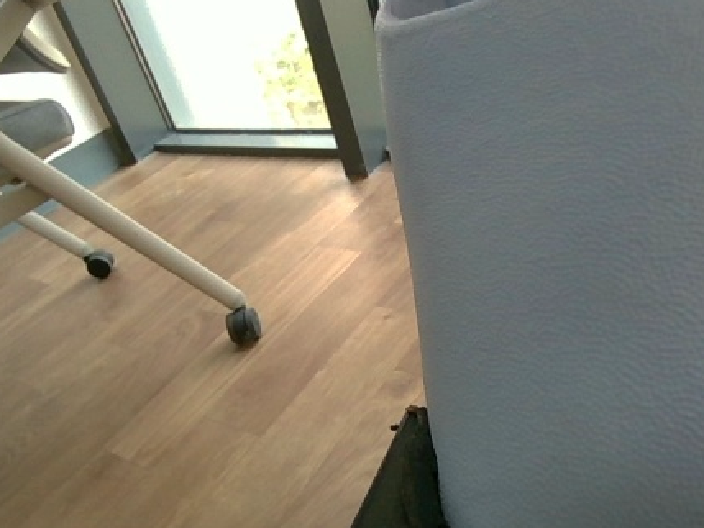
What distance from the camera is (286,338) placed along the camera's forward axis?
3.438 ft

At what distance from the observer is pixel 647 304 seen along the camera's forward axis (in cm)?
6.4

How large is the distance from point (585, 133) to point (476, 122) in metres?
0.01

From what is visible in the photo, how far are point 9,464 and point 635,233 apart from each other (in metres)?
1.09

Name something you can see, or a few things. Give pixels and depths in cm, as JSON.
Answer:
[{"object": "pale grey-white slide shoe", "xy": [649, 250], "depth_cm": 6.5}]

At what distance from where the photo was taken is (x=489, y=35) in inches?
3.07

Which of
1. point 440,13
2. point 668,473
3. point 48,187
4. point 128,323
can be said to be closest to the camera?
point 668,473

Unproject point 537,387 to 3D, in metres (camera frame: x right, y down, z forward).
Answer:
(0.020, 0.013, 0.070)

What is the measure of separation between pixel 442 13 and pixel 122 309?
1289 millimetres

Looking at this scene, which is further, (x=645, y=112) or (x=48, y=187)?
(x=48, y=187)

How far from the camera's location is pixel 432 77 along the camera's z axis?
0.269ft

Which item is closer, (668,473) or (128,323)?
(668,473)

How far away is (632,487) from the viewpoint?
0.06 m

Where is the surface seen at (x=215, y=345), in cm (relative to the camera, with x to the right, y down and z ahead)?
(-22.4, 13.5, 109.1)

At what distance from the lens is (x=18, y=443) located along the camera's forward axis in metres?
1.01

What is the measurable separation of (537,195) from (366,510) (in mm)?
40

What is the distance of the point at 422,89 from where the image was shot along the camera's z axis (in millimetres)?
83

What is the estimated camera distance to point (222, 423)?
0.91 m
